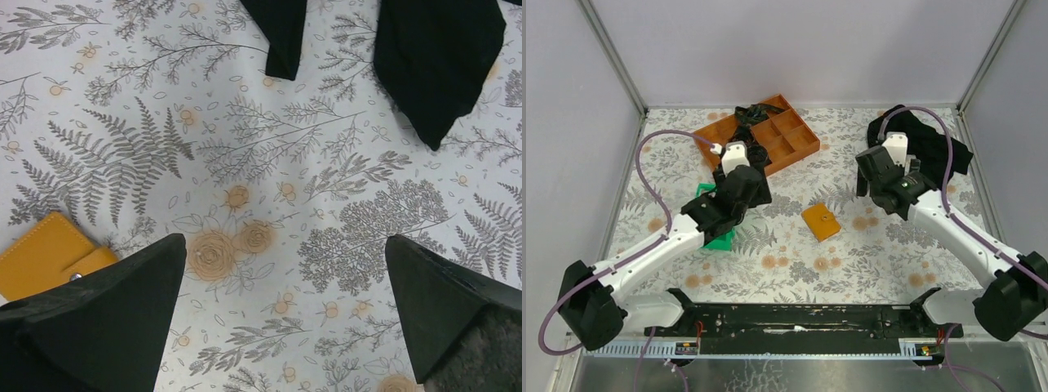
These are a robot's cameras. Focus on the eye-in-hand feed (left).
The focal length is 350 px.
Operator: Distance the end effector must still advance to draw level with the card holder at (44, 253), in cm?
Robot: 6.0
Operator: Based on this wrist cam shot, is the card holder at (44, 253) left of where the TCP is now?
Robot: Yes
